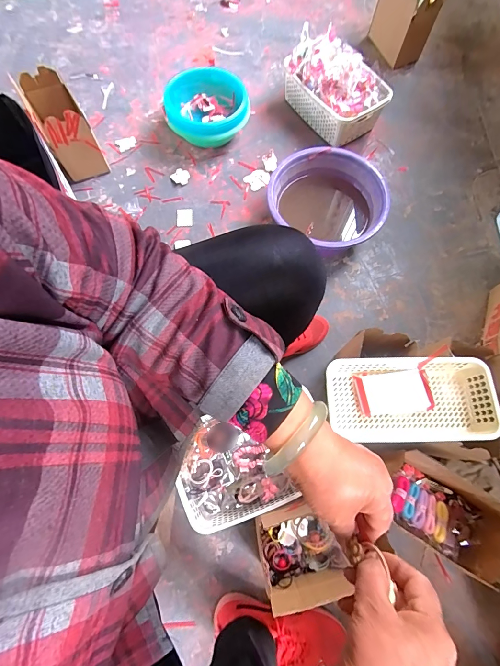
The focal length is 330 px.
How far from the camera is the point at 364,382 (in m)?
0.569

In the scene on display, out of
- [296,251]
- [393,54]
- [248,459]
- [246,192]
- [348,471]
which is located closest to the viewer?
[348,471]

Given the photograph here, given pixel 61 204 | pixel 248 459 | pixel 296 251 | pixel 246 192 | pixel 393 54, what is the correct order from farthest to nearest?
pixel 393 54 → pixel 246 192 → pixel 248 459 → pixel 296 251 → pixel 61 204

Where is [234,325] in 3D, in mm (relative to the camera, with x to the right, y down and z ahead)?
(-13, -7, 278)

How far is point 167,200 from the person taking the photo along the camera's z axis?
0.921 meters

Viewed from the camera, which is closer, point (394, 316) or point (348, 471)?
point (348, 471)

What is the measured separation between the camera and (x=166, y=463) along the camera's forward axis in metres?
0.345

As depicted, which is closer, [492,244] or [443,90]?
[492,244]

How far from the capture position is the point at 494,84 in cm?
109.1

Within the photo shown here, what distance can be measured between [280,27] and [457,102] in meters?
0.648

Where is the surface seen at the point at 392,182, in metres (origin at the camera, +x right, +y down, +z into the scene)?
(0.412, -0.435, 0.954)

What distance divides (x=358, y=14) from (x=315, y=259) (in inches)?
56.08

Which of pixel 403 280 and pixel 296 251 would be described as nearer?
pixel 296 251

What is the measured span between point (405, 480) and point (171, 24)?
1576 millimetres

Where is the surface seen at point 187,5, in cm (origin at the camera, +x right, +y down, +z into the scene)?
(-21.7, -114.5, 115.9)

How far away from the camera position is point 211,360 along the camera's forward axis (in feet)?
0.869

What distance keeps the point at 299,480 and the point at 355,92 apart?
1017mm

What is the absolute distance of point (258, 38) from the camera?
3.758ft

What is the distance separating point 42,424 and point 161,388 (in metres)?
0.212

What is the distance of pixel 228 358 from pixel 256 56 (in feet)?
4.224

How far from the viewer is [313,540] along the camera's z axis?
57.1 cm

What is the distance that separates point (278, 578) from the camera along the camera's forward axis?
1.835 feet

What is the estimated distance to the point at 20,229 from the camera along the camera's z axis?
16.9cm
